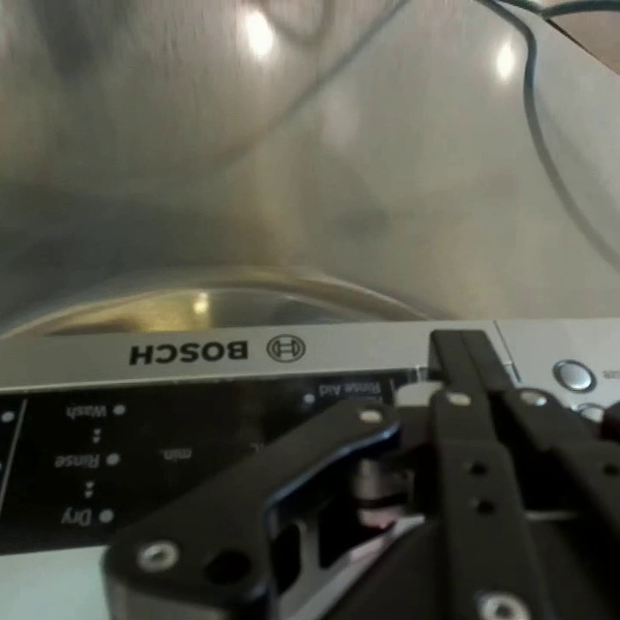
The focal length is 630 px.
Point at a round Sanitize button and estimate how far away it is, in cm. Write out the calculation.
Location: (573, 375)
Edge pixels: (554, 364), (593, 387)
Size in pixels = sqrt((593 - 554)^2 + (387 - 364)^2) = 45 px
Physical size: about 1.3 cm
Depth = focal length * physical size / size in pixels = 630 * 1.3 / 45 = 18.2 cm
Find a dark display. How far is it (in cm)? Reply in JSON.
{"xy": [182, 457], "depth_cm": 16.6}
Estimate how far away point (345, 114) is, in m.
0.39
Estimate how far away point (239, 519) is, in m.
0.09
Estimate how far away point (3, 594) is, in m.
0.14
